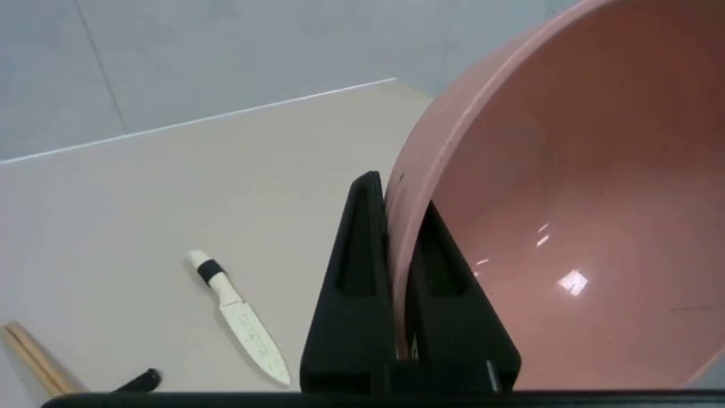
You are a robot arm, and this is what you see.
Input: How far does the camera sit from the knife near column 246, row 332?
Output: 37.5 centimetres.
Input: How far does the camera sit from the counter near column 135, row 194?
Output: 58.2 centimetres.
Input: How far does the camera sit from point column 250, row 108?
Output: 80.3 centimetres.
Input: How far does the camera sit from point column 523, row 257?
Output: 15.8 centimetres.
Input: How far does the camera sit from point column 562, row 314?
Output: 15.5 centimetres.
Input: How far does the camera sit from point column 192, row 264?
Output: 46.1 centimetres.
Input: How far does the knife near column 246, row 332 sit from the counter near column 135, row 194?
Output: 34.9 centimetres.
